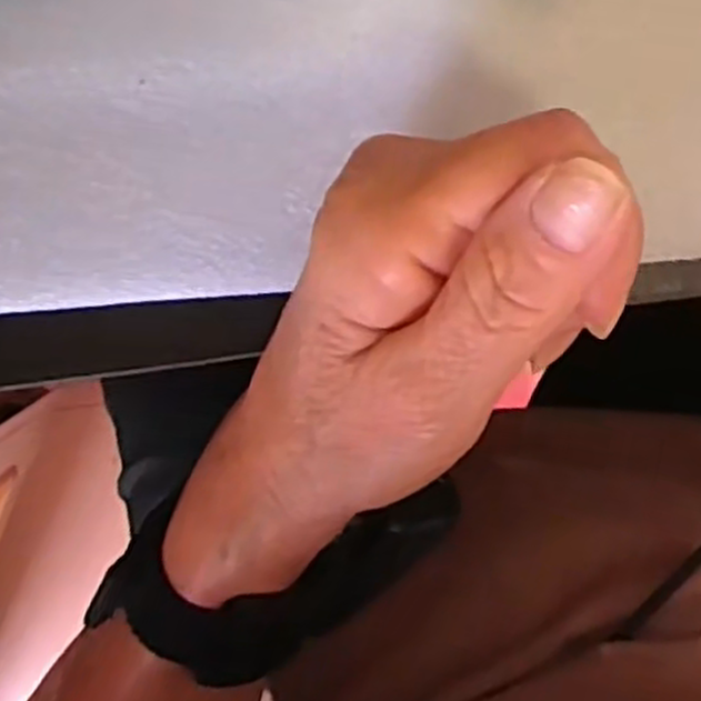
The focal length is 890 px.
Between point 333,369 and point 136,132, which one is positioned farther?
point 136,132

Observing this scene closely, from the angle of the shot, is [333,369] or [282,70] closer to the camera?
[333,369]

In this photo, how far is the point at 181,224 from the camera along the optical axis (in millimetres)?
243

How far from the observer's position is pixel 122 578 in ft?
0.787

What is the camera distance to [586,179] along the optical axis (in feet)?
0.471

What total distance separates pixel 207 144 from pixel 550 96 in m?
0.092

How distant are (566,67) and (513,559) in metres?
0.201

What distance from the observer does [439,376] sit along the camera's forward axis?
167mm

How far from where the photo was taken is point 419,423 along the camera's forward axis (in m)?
0.173

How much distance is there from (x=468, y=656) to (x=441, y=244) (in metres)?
0.212

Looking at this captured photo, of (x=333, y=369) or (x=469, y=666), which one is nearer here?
(x=333, y=369)

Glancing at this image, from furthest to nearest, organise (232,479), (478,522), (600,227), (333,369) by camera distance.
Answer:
(478,522), (232,479), (333,369), (600,227)

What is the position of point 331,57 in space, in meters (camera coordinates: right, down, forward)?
(-0.005, -0.077, 0.230)

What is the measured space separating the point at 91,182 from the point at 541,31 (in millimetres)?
125

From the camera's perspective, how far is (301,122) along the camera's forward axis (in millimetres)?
235

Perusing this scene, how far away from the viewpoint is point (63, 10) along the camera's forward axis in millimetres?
230

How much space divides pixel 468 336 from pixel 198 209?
0.108 metres

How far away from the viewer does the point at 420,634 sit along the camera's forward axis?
337 millimetres

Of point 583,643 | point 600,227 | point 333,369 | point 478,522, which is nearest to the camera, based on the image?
point 600,227

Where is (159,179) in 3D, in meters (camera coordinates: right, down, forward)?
(-0.050, -0.046, 0.242)

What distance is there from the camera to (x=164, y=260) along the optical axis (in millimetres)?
245

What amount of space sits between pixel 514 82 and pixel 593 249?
96mm

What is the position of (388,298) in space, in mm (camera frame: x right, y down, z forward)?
(7, -10, 170)
